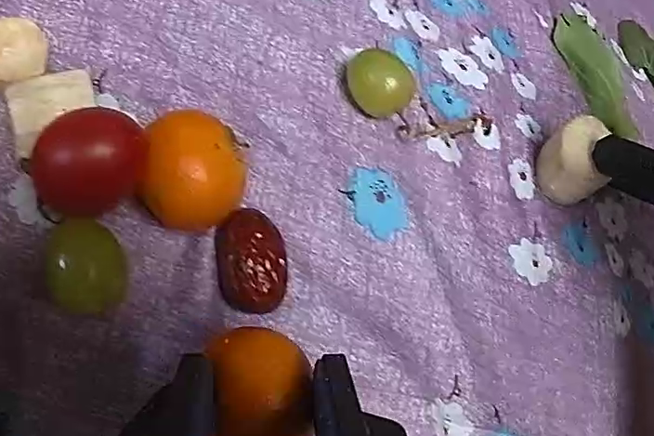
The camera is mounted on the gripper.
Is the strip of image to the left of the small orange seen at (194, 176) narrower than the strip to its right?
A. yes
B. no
A. yes

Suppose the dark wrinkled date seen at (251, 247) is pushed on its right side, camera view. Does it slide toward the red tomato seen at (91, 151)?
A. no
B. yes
B. yes

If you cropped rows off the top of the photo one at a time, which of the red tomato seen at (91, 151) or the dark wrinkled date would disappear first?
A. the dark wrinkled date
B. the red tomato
B. the red tomato

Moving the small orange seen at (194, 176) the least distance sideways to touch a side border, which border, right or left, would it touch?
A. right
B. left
B. left

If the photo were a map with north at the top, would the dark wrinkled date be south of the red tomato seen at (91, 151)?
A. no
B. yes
B. yes

